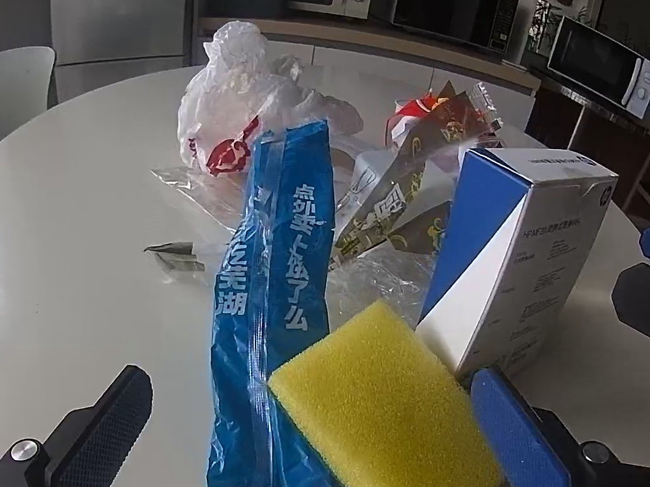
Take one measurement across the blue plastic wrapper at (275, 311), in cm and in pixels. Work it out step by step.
Physical span ≈ 4.8 cm
Edges: (213, 312), (326, 311)
Span in the image = √((326 - 213)² + (312 - 311)²) = 113 px
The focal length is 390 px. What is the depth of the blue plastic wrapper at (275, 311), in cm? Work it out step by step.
Distance = focal length · physical span / span in the image = 390 · 4.8 / 113 = 16.6 cm
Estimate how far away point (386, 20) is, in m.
1.248
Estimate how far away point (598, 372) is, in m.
0.196
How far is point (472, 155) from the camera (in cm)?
12.3
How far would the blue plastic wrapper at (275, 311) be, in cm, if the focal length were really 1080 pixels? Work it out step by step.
Distance = focal length · physical span / span in the image = 1080 · 4.8 / 113 = 45.9 cm
